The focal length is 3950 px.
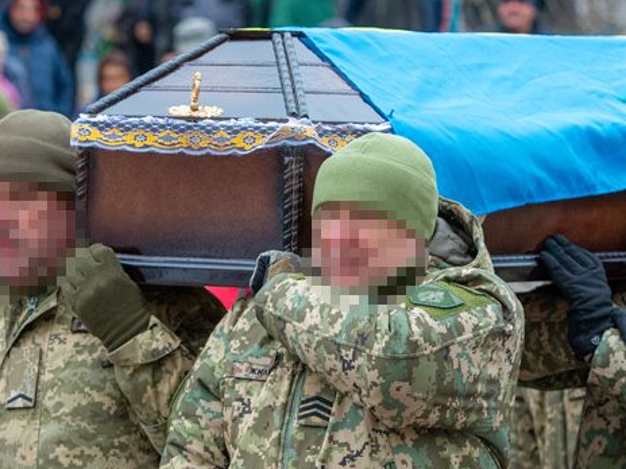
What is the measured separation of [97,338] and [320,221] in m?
1.13

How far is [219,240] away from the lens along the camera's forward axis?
8421 millimetres

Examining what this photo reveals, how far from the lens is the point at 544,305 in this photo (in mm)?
8990

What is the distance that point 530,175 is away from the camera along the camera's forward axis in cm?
885

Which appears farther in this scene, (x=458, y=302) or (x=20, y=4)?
(x=20, y=4)

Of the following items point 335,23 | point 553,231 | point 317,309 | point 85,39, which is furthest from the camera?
point 85,39

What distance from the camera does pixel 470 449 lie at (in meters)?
7.61

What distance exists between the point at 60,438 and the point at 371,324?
126 cm

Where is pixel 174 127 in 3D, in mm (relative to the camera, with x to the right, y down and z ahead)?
(-293, -227, 8387)

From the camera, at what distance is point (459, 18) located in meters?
30.3

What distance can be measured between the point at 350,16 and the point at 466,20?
8.74 m

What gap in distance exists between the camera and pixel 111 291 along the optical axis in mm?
8267

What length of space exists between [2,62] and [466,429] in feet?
56.6

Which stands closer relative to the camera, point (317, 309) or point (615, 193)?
point (317, 309)

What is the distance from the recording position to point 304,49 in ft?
29.9

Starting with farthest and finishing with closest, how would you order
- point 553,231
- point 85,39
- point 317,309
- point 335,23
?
1. point 85,39
2. point 335,23
3. point 553,231
4. point 317,309

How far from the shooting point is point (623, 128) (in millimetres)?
9476

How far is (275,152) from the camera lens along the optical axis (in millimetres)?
8249

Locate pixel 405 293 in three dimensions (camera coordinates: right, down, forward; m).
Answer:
(0.18, 0.11, 7.50)

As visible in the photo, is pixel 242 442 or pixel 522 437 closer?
pixel 242 442

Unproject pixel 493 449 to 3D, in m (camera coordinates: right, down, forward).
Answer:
(0.35, 0.42, 7.74)

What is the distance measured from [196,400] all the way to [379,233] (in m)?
0.63

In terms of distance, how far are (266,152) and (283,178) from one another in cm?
7
